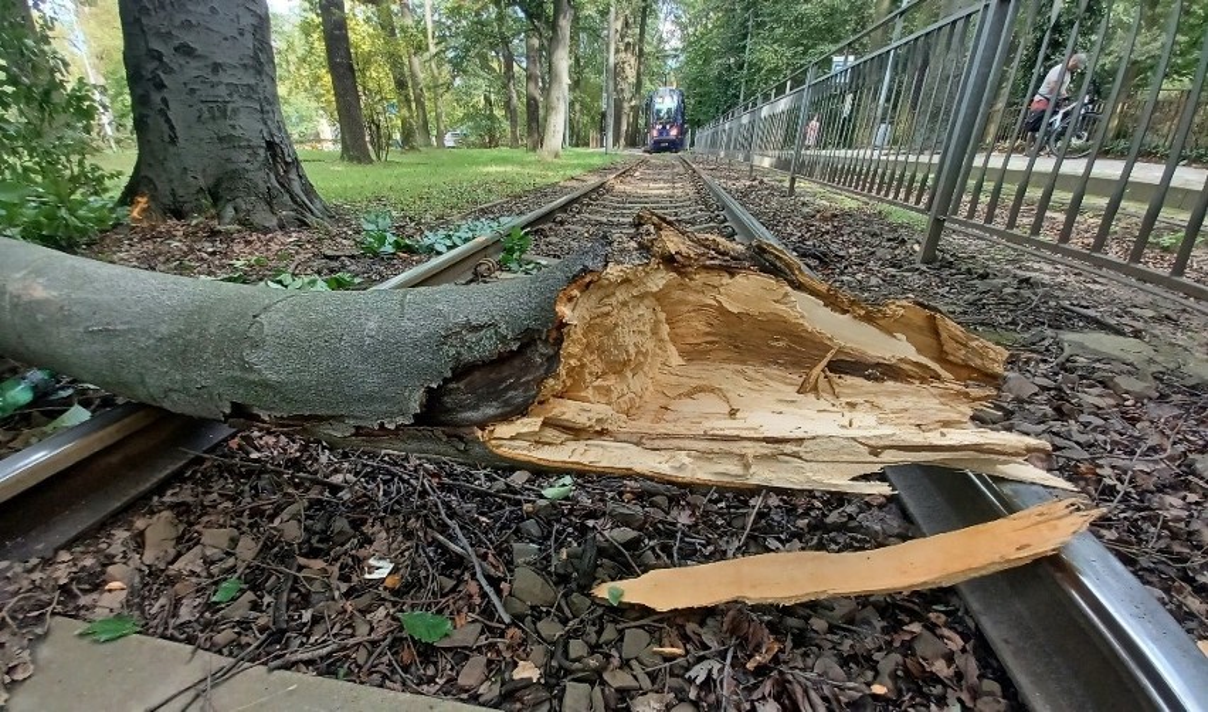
Query: From this photo, how wide is the splintered wood at pixel [756, 382]?
Result: 0.38 m
Query: What's the distance from my viewpoint to the splintered wood at pixel [756, 382]?
Result: 1.32 m
